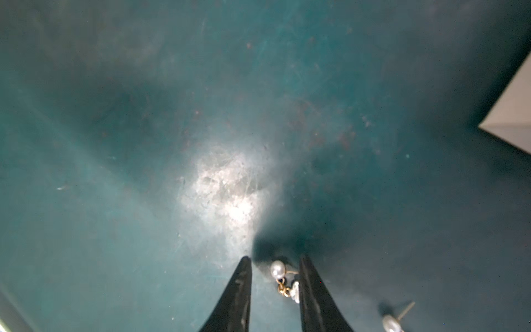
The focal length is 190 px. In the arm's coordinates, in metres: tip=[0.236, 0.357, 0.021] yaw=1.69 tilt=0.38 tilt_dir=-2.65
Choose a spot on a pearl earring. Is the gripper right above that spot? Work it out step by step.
Pearl earring: pixel (277, 268)
Spot straight below the gripper: (277, 258)
Gap right in the picture ≈ 0.000 m
Gap up in the picture ≈ -0.005 m
Picture right, in the arm's axes = (cos(yaw), sin(yaw)) = (cos(1.69), sin(1.69)) = (-0.119, 0.993)
Picture up, in the arm's axes = (-sin(yaw), cos(yaw)) = (-0.993, -0.119)
Move = gap right × picture right + gap up × picture up = 0.000 × (-0.119, 0.993) + (-0.005) × (-0.993, -0.119) = (0.005, 0.001) m
Goal = tip + move = (0.236, 0.357) + (0.005, 0.001) = (0.241, 0.358) m
Length of the move = √(0.005² + 0.001²) = 0.005 m
Lined up (within 0.02 m)? 0.005 < 0.02, so yes
